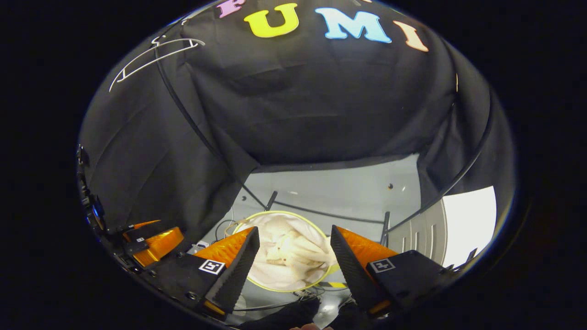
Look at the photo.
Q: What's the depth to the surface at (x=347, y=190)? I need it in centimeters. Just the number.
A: 107.4
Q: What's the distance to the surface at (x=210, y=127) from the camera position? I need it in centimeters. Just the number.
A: 101.4
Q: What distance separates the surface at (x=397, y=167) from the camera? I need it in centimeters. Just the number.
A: 103.9
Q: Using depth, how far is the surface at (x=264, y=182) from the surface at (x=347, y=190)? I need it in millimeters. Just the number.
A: 798
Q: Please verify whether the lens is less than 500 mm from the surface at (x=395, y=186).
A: No.
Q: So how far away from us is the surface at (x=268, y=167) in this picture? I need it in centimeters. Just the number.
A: 147.5
